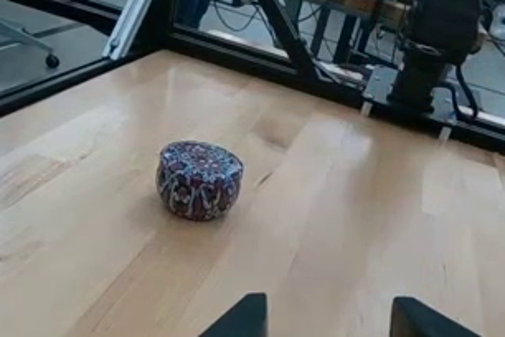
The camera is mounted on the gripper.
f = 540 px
Tell me if the purple patterned disc seen at (200, 170) would slide into a 0.1m opening without touching the sides. Write 1 for yes and 0 for no.
Answer: 1
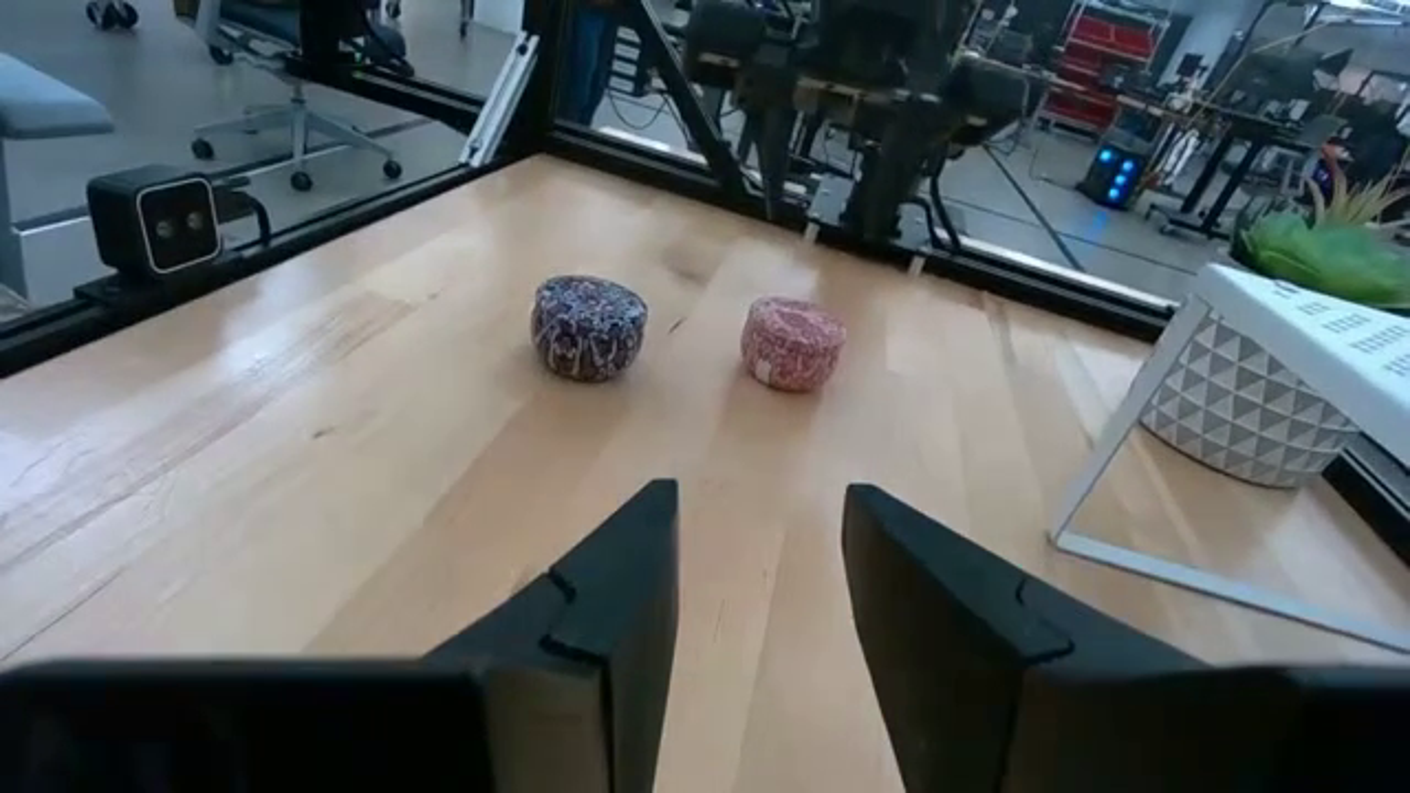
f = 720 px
Tell me if the pink disc seen at (796, 333) would slide into a 0.09m opening without touching the sides. Write 1 for yes and 0 for no.
Answer: 1
